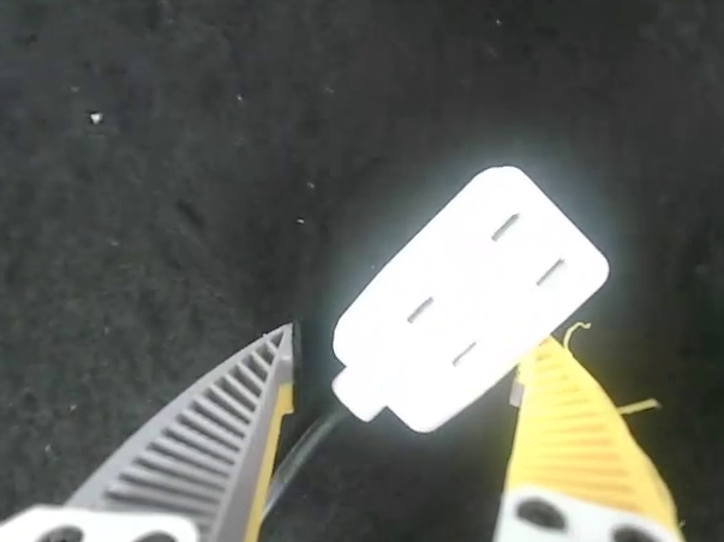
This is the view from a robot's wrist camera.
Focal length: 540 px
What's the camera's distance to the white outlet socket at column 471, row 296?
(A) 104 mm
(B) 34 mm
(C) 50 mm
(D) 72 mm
A

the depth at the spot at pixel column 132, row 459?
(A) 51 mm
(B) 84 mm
B

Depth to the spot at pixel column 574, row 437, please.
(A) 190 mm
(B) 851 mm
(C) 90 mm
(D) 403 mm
C

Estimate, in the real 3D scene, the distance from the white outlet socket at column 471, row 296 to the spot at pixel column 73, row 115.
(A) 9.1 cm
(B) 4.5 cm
A

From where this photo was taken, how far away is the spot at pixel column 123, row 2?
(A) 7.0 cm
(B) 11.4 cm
B

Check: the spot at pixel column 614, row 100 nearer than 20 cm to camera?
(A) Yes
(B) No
A

